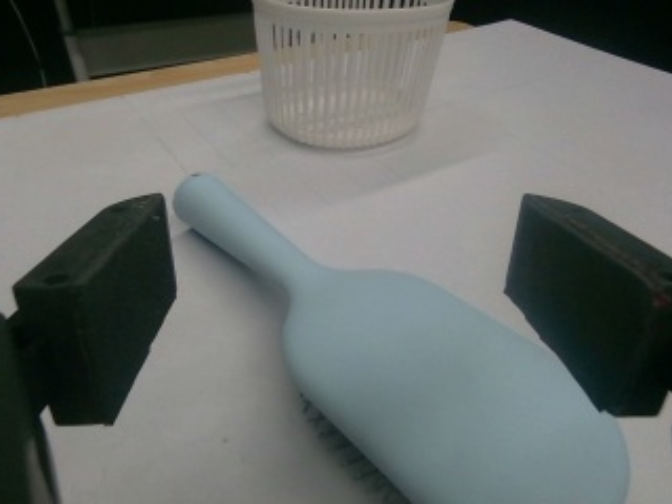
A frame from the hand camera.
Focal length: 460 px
ok so the white table cover near (1, 211) and the pale blue hairbrush near (418, 387), which one is further away from the camera in this shot
(A) the pale blue hairbrush
(B) the white table cover
-> (B)
Between pixel (498, 362) and the white slotted basket near (351, 68), which is further from where the shot was taken?
(A) the white slotted basket near (351, 68)
(B) pixel (498, 362)
-> (A)
How far does the camera sit from pixel (229, 255)?
(A) 240 mm
(B) 125 mm
-> (A)
What's the range from the camera to pixel (64, 49)?
(A) 1355 mm
(B) 639 mm
(C) 301 mm
-> (A)
